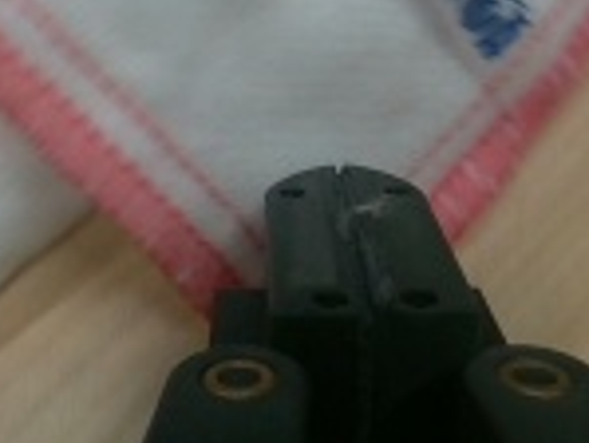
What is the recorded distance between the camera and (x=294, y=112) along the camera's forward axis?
107 millimetres

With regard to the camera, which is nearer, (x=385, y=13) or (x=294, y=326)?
(x=294, y=326)

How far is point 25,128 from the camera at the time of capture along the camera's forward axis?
0.114 m

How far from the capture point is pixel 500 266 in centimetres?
11.4

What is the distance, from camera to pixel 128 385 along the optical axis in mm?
110

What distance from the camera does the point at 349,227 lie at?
92 mm

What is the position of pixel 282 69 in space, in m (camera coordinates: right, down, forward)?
(-0.002, -0.019, 0.107)

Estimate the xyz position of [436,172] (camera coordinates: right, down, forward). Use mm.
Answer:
(17, -6, 105)

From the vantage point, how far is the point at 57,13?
0.327 ft

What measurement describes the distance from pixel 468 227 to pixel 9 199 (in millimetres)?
63

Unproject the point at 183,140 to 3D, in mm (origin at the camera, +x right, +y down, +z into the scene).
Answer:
(-13, -10, 102)

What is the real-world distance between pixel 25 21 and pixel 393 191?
0.156ft

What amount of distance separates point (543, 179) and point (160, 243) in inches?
2.11

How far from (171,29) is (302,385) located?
51 millimetres

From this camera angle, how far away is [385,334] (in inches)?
3.00

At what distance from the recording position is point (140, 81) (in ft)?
0.332

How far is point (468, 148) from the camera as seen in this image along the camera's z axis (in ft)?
0.351

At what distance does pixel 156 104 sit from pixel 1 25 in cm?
2.0
